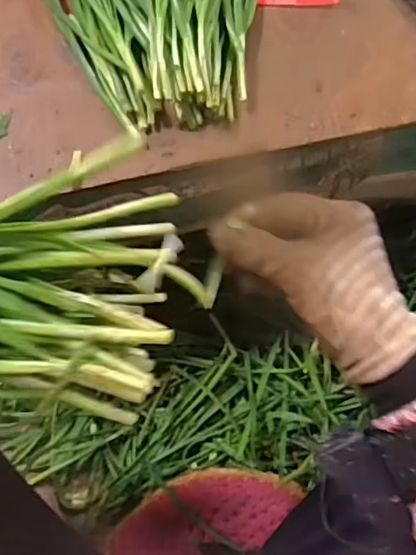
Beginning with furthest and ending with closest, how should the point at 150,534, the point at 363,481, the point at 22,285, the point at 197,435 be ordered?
1. the point at 197,435
2. the point at 150,534
3. the point at 363,481
4. the point at 22,285

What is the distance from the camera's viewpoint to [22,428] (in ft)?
2.490

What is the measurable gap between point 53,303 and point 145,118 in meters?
0.216

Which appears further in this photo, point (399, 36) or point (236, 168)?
point (236, 168)

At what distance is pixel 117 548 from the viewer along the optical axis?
1.680 ft

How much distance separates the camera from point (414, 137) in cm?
53.0

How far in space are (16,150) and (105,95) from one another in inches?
3.31

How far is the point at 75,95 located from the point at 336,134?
0.701ft

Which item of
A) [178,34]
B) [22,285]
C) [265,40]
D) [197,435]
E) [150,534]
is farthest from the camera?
[197,435]

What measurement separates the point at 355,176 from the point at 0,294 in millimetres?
416

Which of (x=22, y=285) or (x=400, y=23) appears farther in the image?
(x=400, y=23)

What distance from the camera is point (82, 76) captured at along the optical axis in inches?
17.92

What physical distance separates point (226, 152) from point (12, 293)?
8.94 inches

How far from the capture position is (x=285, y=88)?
45.0 centimetres

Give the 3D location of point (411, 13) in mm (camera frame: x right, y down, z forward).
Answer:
(170, -221, 449)

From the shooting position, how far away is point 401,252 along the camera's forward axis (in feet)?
2.373

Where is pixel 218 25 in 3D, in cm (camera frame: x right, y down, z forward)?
(0.9, -19.9, 43.6)

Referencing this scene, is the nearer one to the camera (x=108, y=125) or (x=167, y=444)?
(x=108, y=125)

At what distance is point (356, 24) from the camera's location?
45.8 cm

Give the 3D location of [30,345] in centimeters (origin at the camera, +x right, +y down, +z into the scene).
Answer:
(-8.3, 3.2, 26.4)

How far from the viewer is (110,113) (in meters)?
0.444

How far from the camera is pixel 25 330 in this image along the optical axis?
263 millimetres

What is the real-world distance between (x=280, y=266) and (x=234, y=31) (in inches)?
8.98
